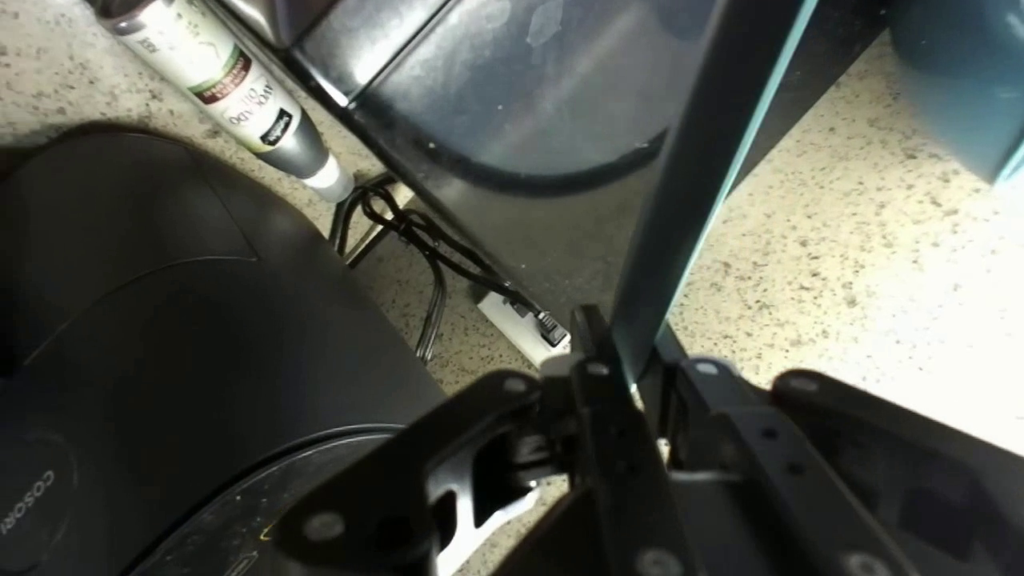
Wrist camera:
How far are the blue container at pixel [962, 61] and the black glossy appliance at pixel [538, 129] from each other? Approx. 23.5 cm.
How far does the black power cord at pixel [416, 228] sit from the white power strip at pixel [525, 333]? Approx. 14.9 cm.
